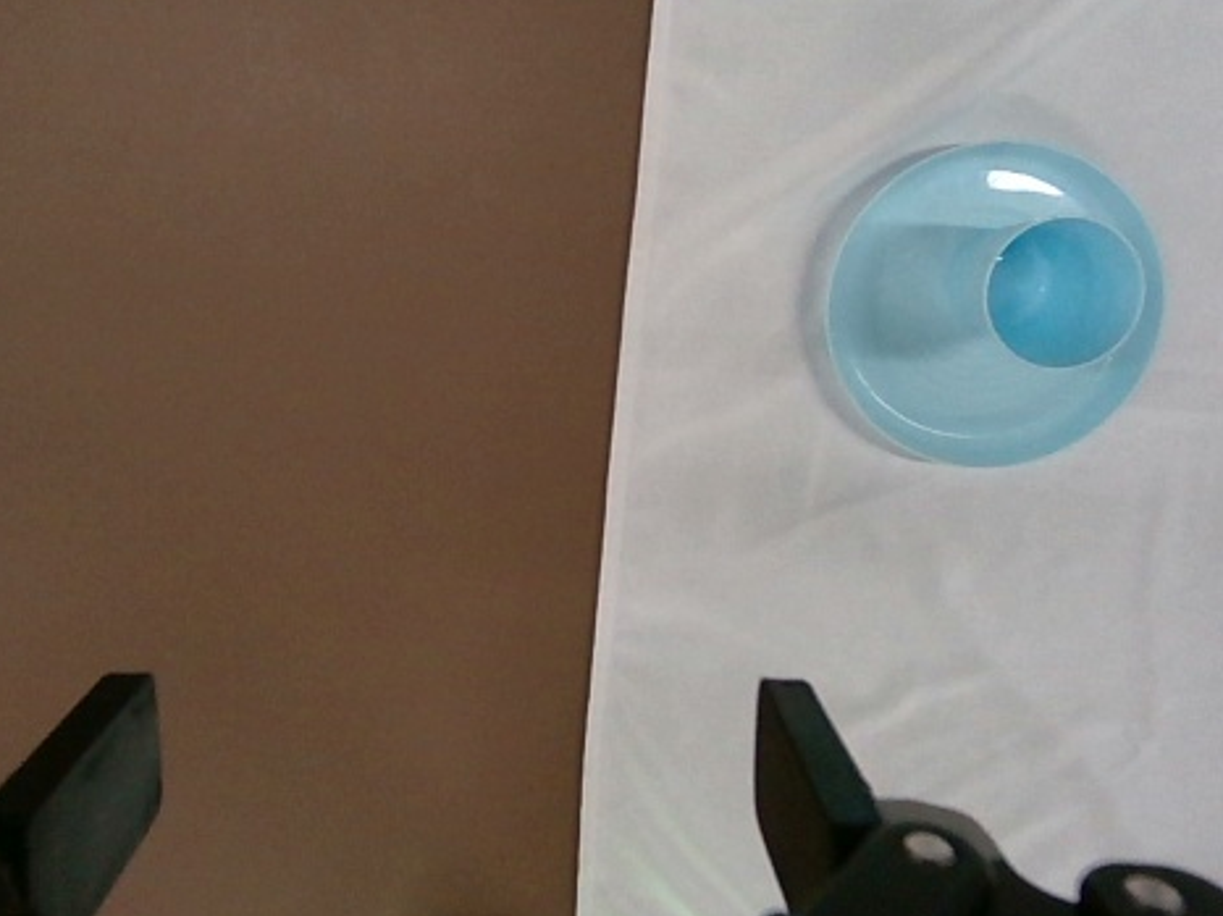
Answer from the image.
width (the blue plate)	185 millimetres
